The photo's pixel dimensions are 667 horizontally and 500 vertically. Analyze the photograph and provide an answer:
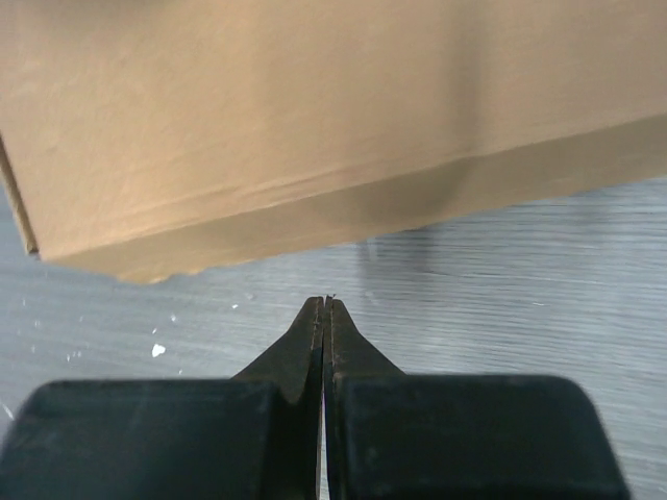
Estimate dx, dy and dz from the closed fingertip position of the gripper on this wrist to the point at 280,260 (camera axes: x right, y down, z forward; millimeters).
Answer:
(-22, -15, 59)

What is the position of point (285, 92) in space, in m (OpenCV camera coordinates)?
(-0.013, -0.050, 0.127)

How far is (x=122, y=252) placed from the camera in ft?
0.58

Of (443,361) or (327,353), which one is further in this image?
(443,361)

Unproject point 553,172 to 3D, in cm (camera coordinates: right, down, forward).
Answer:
(7.4, -2.7, 13.2)

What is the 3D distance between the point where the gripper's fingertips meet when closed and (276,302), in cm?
7.0

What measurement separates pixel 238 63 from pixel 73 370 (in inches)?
10.14

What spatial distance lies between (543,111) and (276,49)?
0.08 m

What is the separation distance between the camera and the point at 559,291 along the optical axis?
0.548 feet

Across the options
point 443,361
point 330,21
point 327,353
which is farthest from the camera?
point 443,361

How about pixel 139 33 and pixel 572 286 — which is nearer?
pixel 139 33

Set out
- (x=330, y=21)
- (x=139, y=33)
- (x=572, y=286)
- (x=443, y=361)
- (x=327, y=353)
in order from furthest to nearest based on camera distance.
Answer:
1. (x=443, y=361)
2. (x=572, y=286)
3. (x=139, y=33)
4. (x=330, y=21)
5. (x=327, y=353)

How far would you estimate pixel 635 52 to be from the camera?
3.85 inches

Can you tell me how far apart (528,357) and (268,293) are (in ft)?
0.42

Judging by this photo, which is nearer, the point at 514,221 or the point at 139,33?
the point at 139,33

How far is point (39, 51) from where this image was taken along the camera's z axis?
153 mm

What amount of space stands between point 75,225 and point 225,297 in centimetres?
8.3

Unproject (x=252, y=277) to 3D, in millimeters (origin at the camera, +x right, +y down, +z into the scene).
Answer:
(-40, 12, 217)

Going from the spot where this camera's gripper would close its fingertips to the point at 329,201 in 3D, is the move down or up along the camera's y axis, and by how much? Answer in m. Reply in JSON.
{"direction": "up", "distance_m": 0.036}

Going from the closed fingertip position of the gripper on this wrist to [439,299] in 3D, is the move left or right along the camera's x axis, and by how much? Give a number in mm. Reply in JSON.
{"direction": "right", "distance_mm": 52}

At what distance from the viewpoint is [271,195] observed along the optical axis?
13.7 centimetres

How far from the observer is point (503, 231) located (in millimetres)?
170

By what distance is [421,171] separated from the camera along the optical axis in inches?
4.72

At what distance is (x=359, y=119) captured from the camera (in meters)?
0.12

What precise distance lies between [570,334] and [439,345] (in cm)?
5.4

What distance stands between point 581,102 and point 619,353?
0.11 meters

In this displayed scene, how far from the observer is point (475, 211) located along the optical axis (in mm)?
169
